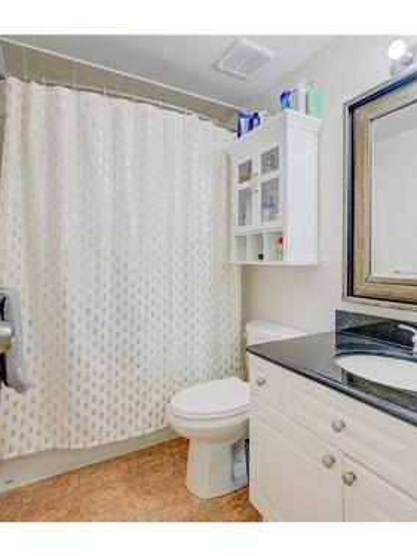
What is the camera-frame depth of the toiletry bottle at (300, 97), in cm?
152.4
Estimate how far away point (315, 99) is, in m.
1.521
